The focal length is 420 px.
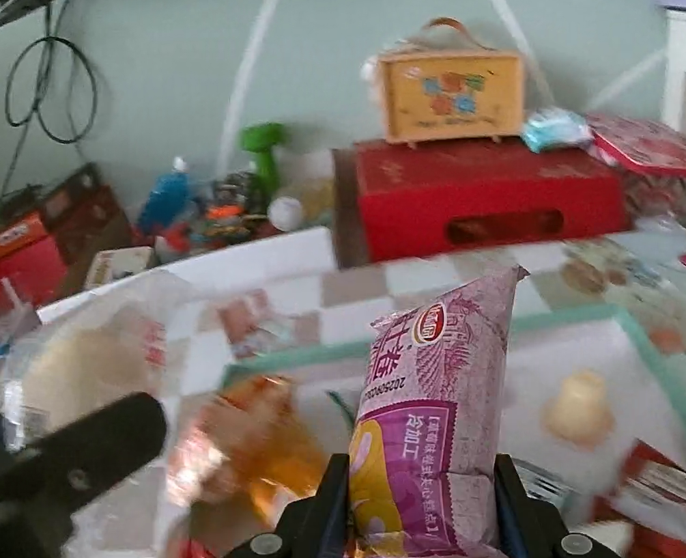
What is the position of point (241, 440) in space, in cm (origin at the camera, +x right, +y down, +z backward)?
(-5.5, 8.1, -20.3)

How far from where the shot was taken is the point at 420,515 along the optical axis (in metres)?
0.08

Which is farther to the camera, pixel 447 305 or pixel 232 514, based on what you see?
pixel 232 514

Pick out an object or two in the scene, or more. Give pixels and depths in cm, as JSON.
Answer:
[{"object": "pale jelly cup", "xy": [578, 414], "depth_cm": 20.1}, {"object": "white tray", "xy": [667, 383], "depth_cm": 19.9}]

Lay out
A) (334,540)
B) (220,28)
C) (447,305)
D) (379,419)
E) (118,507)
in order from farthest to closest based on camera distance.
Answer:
(220,28) → (118,507) → (447,305) → (379,419) → (334,540)

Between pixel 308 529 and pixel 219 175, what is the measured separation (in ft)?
2.32

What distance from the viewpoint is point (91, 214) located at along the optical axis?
643 mm

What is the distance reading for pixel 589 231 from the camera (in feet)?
1.51

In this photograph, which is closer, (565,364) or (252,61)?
(565,364)

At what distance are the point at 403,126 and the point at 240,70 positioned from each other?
286 millimetres

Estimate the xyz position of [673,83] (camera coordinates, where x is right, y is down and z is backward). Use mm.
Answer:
(532, -376, -502)

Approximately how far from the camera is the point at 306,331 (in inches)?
13.60

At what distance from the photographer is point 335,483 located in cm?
9.6

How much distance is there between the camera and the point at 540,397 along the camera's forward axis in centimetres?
24.1

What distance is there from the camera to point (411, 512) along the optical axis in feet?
0.27

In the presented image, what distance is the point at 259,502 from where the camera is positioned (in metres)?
0.18

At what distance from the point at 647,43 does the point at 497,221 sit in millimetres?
535

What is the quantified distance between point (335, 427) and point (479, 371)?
0.571 ft
